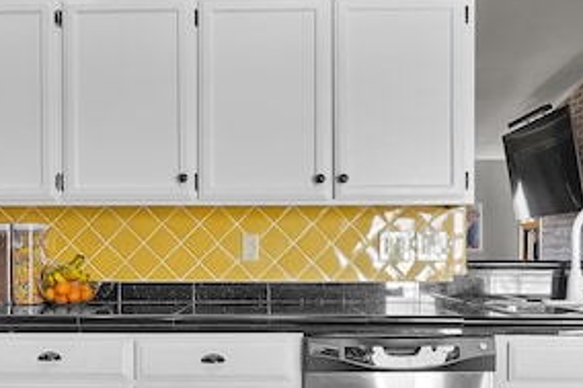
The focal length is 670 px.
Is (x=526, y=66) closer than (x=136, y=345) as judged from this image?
No

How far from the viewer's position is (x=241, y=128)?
2585mm

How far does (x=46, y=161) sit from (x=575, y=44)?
4205mm

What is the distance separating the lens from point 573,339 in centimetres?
221

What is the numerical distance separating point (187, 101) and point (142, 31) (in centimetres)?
32

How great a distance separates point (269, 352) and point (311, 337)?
5.6 inches

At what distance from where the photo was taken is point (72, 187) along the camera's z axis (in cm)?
252

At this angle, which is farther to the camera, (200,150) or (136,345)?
(200,150)

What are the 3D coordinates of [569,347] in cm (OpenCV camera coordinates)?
(90, 50, 221)

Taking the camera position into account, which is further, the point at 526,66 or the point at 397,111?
the point at 526,66

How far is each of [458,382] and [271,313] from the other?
25.6 inches

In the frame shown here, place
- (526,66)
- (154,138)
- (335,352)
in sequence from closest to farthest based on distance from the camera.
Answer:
(335,352), (154,138), (526,66)

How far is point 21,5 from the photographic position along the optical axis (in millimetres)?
2557

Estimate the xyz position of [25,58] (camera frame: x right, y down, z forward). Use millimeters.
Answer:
(-1019, -514, 2553)

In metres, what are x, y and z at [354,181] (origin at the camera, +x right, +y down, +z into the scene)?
(0.23, -0.04, 2.59)

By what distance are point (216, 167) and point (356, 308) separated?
2.55ft

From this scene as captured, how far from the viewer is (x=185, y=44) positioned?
2.59 meters

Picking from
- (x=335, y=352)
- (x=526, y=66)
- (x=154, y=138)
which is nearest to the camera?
(x=335, y=352)

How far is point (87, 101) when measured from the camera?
2.55 m

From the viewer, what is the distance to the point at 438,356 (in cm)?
215

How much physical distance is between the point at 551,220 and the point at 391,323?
16.6ft

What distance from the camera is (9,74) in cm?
254

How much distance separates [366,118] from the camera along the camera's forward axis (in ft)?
8.57
